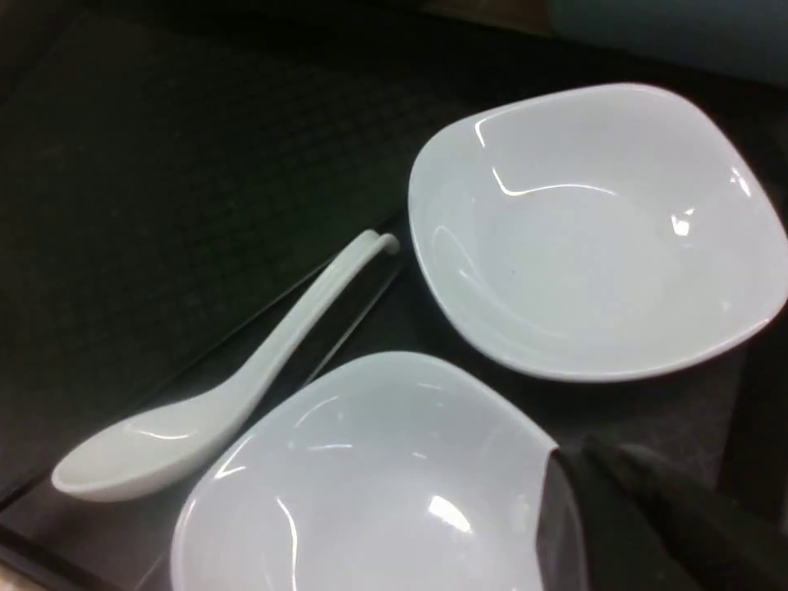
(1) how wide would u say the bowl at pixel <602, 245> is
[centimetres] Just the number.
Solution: 13
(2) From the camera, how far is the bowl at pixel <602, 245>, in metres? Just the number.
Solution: 0.30
